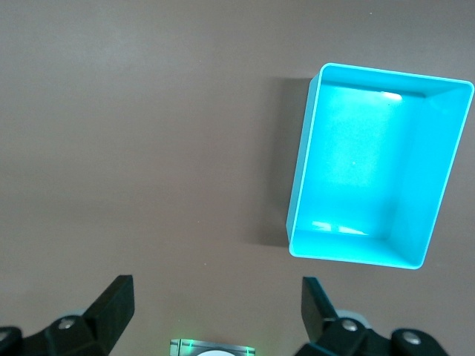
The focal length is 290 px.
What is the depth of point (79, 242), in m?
0.600
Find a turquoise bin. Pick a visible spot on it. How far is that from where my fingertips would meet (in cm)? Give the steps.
Where the fingertips would meet: at (220, 283), depth ≈ 16.4 cm
Turquoise bin: at (381, 131), depth ≈ 54.6 cm
Forward = object depth − fingertip depth = 54.6 − 16.4 = 38.2 cm
Right of the fingertips ≈ 28.3 cm
Down from the fingertips ≈ -15.1 cm
Total distance = √(forward² + right² + down²) = √(38.2² + 28.3² + (-15.1)²) = 49.9 cm
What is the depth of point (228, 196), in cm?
57.7
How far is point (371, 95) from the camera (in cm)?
53.2
